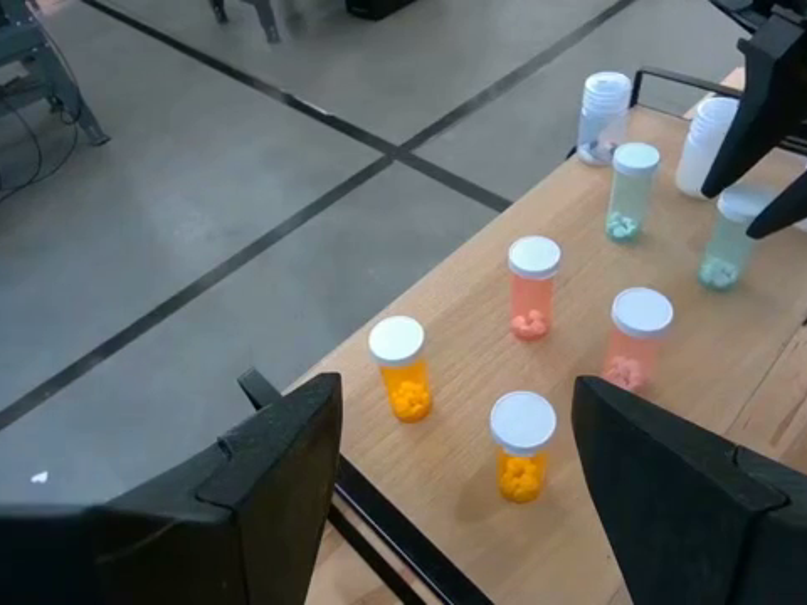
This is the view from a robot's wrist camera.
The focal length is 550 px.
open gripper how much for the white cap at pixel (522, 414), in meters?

Approximately 0.027 m

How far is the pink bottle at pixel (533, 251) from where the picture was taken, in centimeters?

Approximately 28.6 cm

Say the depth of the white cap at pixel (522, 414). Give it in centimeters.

Approximately 22.5 cm

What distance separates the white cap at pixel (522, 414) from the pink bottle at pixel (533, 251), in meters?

Approximately 0.097 m

